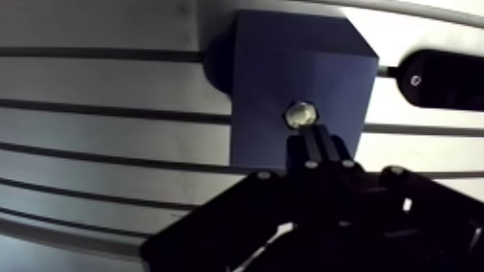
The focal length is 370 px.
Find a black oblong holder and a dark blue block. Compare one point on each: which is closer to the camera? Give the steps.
Black oblong holder: at (447, 79), depth ≈ 23.3 cm
Dark blue block: at (304, 55), depth ≈ 17.9 cm
Depths: 17.9 < 23.3
Closer: dark blue block
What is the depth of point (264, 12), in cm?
23.1
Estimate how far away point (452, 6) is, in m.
0.230
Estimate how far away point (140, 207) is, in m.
0.331
